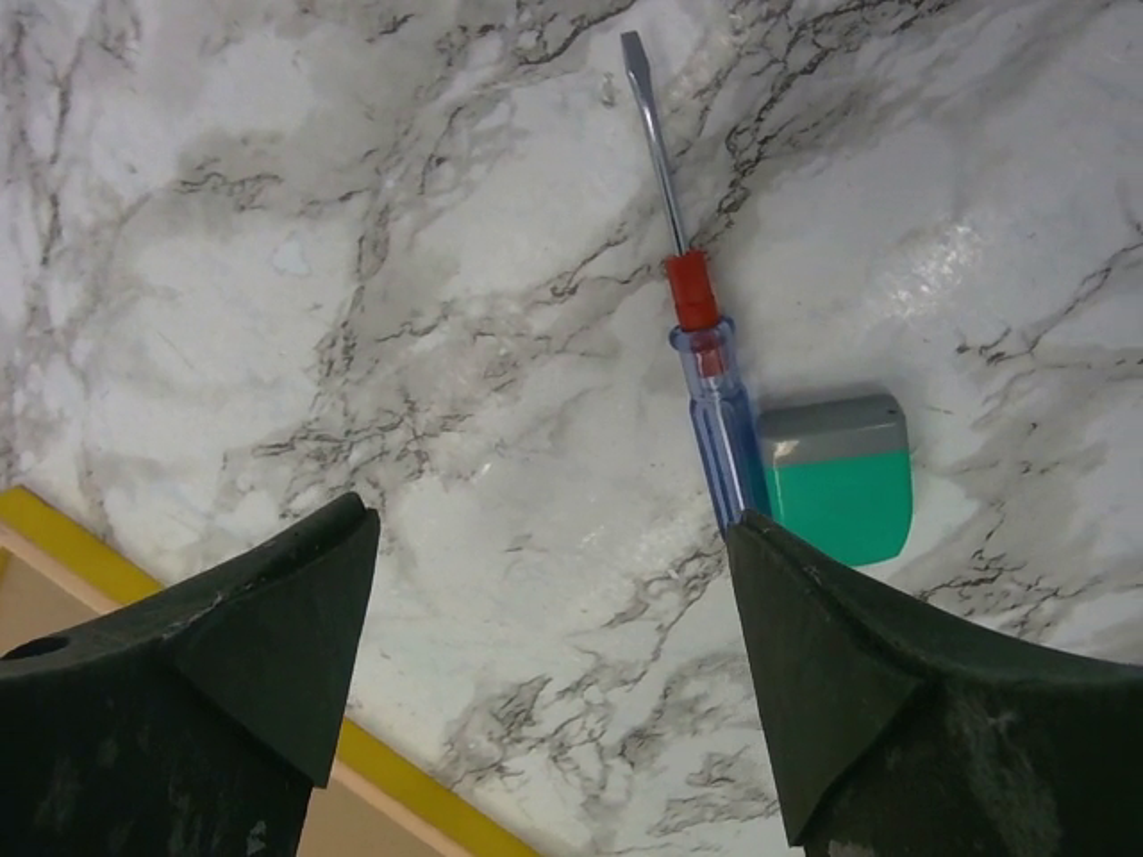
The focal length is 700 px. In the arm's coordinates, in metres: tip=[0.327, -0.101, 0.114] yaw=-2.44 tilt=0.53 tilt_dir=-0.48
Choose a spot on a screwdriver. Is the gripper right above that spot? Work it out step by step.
Screwdriver: pixel (720, 411)
Where the gripper would land: (626, 383)
Gap right in the image ≈ 0.033 m
Gap up in the image ≈ -0.003 m
Image right, in the arm's axes = (cos(yaw), sin(yaw)) = (cos(-2.44), sin(-2.44)) = (-0.764, -0.645)
Image up, in the arm's axes = (-sin(yaw), cos(yaw)) = (0.645, -0.764)
Move = gap right × image right + gap up × image up = 0.033 × (-0.764, -0.645) + (-0.003) × (0.645, -0.764) = (-0.027, -0.019) m
New position = tip + move = (0.327, -0.101) + (-0.027, -0.019) = (0.300, -0.120) m
Distance to move = √((-0.027)² + (-0.019)²) = 0.033 m
Lined up (within 0.02 m)? 0.033 ≥ 0.02, so no
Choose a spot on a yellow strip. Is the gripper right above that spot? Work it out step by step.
Yellow strip: pixel (25, 513)
Where the gripper would land: (626, 383)
Gap right in the image ≈ -0.274 m
Gap up in the image ≈ -0.071 m
Image right, in the arm's axes = (cos(yaw), sin(yaw)) = (cos(-2.44), sin(-2.44)) = (-0.764, -0.645)
Image up, in the arm's axes = (-sin(yaw), cos(yaw)) = (0.645, -0.764)
Move = gap right × image right + gap up × image up = -0.274 × (-0.764, -0.645) + (-0.071) × (0.645, -0.764) = (0.164, 0.231) m
New position = tip + move = (0.327, -0.101) + (0.164, 0.231) = (0.491, 0.130) m
Distance to move = √(0.164² + 0.231²) = 0.283 m
Lined up (within 0.02 m)? 0.283 ≥ 0.02, so no
